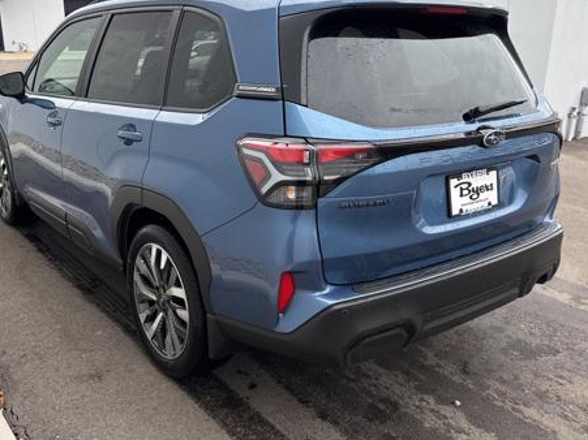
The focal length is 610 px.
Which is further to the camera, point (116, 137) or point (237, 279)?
point (116, 137)

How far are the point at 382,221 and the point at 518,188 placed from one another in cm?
92

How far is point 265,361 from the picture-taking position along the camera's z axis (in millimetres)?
3326

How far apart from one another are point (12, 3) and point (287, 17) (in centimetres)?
3676

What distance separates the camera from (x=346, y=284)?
2347 mm

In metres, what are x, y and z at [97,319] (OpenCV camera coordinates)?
(-1.20, 0.61, 3.69)

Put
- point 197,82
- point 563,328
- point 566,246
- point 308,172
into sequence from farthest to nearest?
point 566,246, point 563,328, point 197,82, point 308,172

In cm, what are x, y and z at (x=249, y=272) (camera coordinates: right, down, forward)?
(-18, 21, 241)

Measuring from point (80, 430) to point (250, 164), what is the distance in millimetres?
1439

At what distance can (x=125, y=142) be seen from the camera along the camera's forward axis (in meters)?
3.10

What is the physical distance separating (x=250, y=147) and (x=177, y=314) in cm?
102

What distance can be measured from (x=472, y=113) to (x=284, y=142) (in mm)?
922

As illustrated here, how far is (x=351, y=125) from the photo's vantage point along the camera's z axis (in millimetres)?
2296

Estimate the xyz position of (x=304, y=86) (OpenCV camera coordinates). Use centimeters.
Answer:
(4, -50, 232)

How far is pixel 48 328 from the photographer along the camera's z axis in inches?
140

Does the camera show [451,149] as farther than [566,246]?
No

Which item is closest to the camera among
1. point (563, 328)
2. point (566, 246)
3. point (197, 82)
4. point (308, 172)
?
point (308, 172)

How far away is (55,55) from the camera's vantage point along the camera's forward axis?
419cm

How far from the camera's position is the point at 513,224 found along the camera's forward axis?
9.60 ft

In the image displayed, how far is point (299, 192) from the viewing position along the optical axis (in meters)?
2.22

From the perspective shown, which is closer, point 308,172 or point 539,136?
point 308,172

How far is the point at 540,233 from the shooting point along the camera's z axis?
3.08 m

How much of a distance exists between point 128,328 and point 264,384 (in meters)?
0.98
